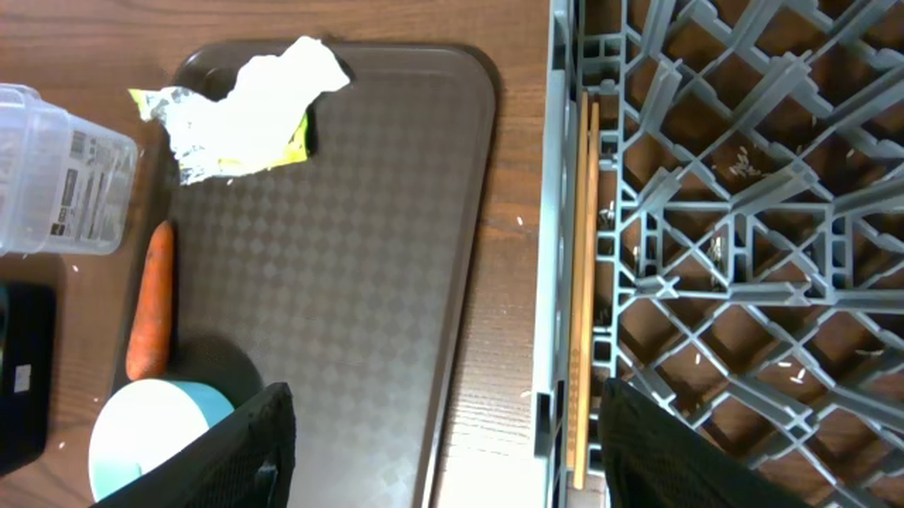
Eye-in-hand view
[request] Test item: indicate whether the grey rack at [749, 288] is located left or right of the gripper.
[reply] right
[request] Project the fingertip-to-light blue cup vector onto the approach axis: how long is it? In mm, please. A rough figure will do.
[reply] 204 mm
[request] The thin wooden stick at [588, 284]: left or right of the hand?
[reply] right
[request] The dark brown serving tray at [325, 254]: nearer than 210 mm to the end effector's fingertips? Write 1 for yes and 0 for no.
[reply] 0
[request] What direction, left or right, puts the gripper in line with the light blue cup?
[reply] left
[request] The grey rack at [749, 288] — how far ahead of the fingertips along the approach axis? In mm, please. A rough figure will do.
[reply] 160 mm
